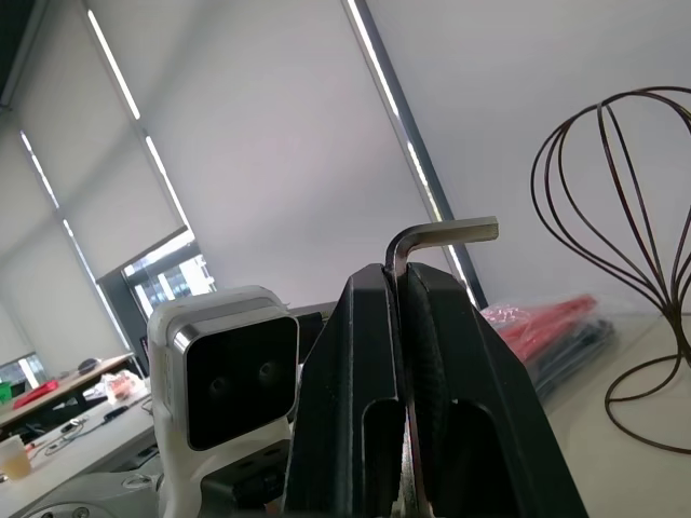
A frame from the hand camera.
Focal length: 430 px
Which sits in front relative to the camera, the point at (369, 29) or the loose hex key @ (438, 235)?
The loose hex key @ (438, 235)
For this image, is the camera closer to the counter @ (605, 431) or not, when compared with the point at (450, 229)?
No
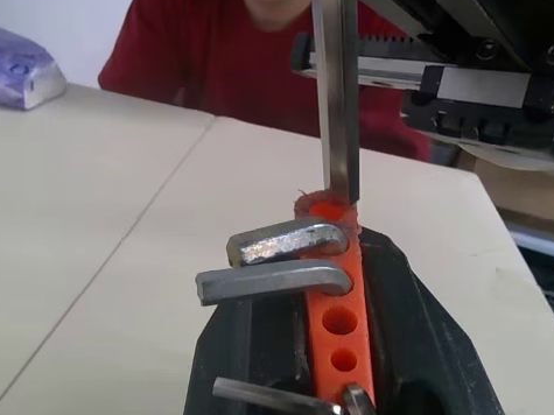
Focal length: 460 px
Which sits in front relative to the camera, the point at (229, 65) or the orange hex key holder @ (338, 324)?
The orange hex key holder @ (338, 324)
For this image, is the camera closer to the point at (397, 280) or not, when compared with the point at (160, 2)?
Yes
